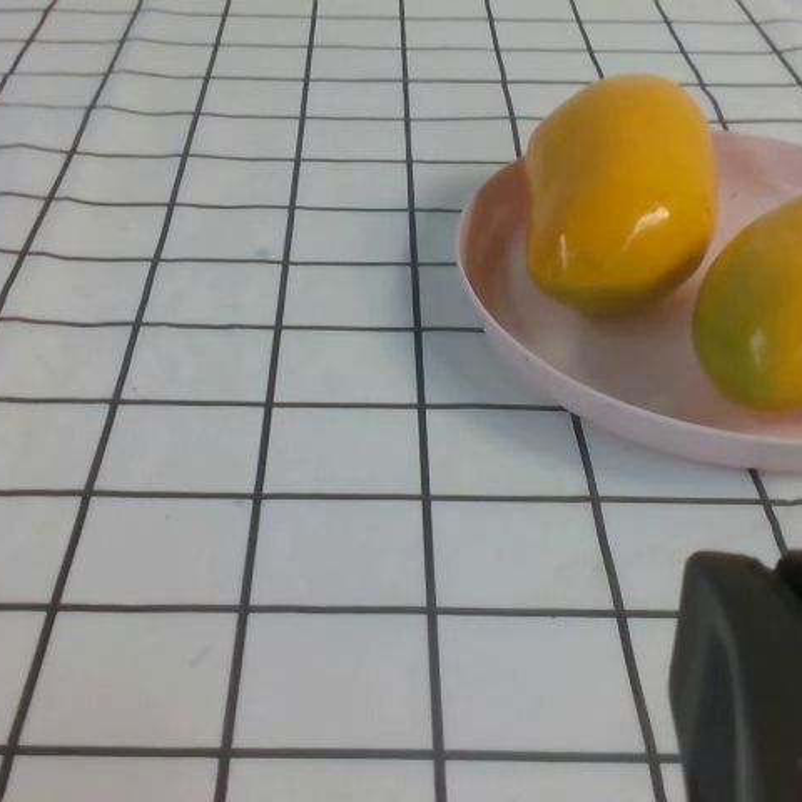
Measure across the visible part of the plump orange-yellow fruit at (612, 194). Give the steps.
Physical size ≈ 5.7 cm
Edge pixels: (529, 197), (715, 191)
Size in the image = sqrt((715 - 529)^2 + (197 - 191)^2) = 186 px
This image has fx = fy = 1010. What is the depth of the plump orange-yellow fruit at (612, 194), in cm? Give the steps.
Depth = focal length * physical size / size in the image = 1010 * 5.7 / 186 = 31.0 cm
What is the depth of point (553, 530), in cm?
27.3
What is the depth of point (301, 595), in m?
0.257
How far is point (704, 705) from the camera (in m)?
0.096
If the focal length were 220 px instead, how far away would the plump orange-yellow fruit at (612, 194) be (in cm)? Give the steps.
Depth = focal length * physical size / size in the image = 220 * 5.7 / 186 = 6.7 cm
